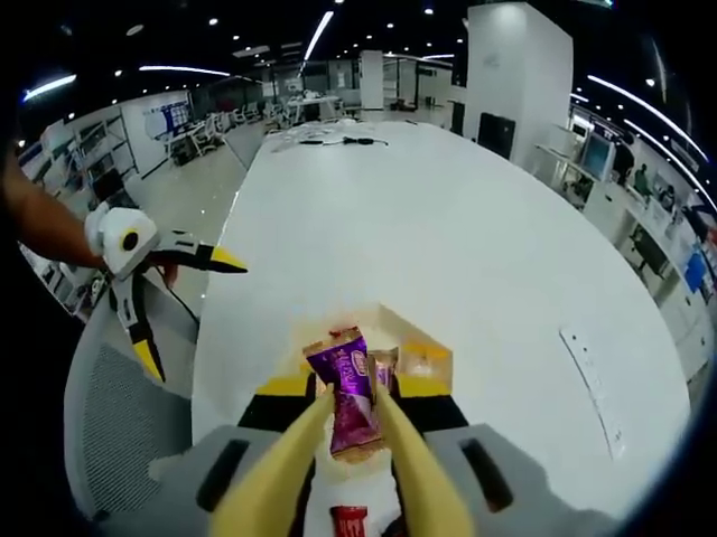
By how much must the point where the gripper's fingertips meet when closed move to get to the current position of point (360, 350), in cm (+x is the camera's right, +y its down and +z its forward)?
(-0.8, -0.8, 0.7)

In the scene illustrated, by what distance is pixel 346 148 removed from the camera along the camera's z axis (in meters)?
0.919

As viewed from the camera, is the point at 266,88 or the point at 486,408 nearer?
the point at 486,408

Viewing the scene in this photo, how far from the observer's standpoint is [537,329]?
0.290m

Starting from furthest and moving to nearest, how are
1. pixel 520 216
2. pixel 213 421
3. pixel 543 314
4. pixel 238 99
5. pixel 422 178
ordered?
pixel 238 99 > pixel 422 178 > pixel 520 216 > pixel 543 314 > pixel 213 421

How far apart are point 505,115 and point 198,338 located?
3.098 m

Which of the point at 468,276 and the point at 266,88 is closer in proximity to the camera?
the point at 468,276

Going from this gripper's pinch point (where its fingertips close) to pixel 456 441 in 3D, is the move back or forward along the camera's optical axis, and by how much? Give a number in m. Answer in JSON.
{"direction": "back", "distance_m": 0.076}

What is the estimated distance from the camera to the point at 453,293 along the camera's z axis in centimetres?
35.3

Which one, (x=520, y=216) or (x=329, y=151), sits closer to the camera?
(x=520, y=216)

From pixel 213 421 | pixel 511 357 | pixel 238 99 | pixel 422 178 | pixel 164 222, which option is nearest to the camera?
pixel 213 421

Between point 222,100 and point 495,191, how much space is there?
22.264ft

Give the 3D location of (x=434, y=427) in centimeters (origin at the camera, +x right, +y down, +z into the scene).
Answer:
(2.6, 5.2, 6.2)

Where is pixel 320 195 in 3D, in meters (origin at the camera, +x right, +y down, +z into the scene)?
(-0.091, -0.199, 0.594)

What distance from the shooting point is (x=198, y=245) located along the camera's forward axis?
0.256 meters

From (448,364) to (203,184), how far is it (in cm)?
414.1

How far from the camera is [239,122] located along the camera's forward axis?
485.5 cm

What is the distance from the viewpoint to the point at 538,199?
2.001 feet

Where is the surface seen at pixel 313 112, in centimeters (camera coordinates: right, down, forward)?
(-96.4, -362.1, 443.9)

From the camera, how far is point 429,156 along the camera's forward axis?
843 millimetres

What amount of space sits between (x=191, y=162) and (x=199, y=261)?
6222 millimetres

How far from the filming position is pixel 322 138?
103.4 cm

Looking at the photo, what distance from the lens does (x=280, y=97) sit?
4.722m

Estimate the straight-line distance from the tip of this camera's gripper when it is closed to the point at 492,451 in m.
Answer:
0.089

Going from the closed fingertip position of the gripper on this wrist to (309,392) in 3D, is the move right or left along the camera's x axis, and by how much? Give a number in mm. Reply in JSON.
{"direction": "left", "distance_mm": 30}

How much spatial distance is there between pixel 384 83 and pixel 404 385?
6.793 meters

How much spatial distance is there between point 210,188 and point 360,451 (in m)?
3.791
